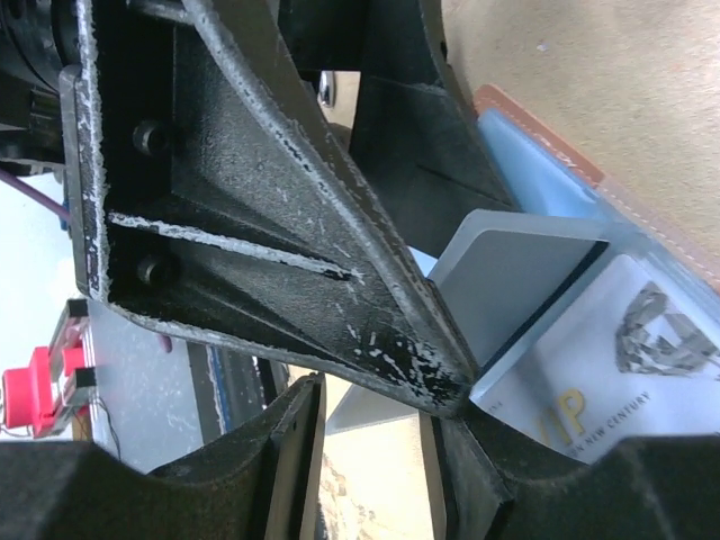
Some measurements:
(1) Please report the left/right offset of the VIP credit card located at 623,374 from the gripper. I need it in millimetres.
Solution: Right by 66 mm.
